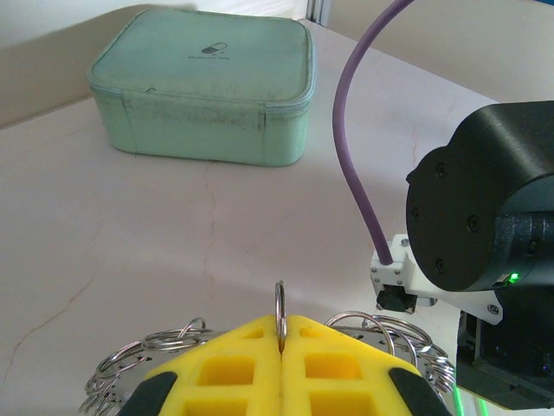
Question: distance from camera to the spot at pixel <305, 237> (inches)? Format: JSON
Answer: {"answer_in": 14.0}

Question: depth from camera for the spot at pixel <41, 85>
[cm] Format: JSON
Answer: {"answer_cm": 47.4}

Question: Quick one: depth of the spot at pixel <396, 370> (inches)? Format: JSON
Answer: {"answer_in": 2.5}

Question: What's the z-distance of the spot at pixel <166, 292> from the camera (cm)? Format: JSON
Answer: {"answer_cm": 30.4}

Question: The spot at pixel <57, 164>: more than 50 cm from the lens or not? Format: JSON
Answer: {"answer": false}

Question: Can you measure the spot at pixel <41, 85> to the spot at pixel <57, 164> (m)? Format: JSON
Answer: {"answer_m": 0.157}

